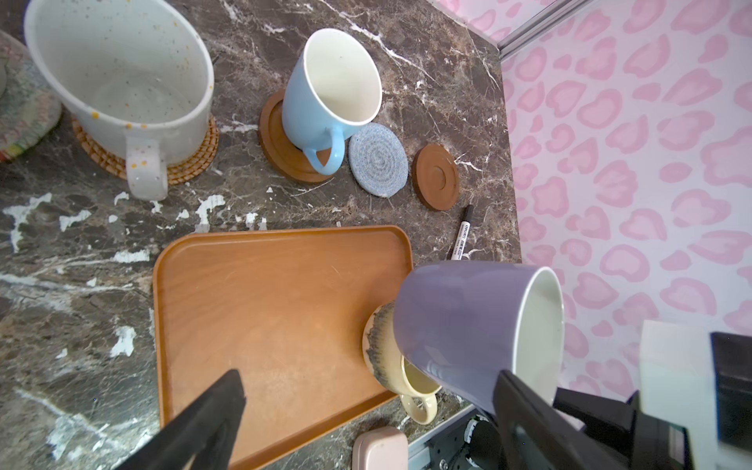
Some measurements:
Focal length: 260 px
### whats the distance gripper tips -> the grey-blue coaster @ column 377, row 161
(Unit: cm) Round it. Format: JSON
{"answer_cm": 33}

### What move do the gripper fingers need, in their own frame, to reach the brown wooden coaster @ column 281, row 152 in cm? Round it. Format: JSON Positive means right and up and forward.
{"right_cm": -10, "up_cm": 3, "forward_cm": 25}

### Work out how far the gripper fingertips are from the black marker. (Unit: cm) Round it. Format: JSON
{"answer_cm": 42}

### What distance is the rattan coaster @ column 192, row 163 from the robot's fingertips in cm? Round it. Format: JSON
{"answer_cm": 26}

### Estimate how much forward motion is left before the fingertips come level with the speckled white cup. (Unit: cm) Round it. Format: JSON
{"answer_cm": 19}

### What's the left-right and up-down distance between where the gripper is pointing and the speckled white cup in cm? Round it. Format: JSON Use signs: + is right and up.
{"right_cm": -21, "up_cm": 10}

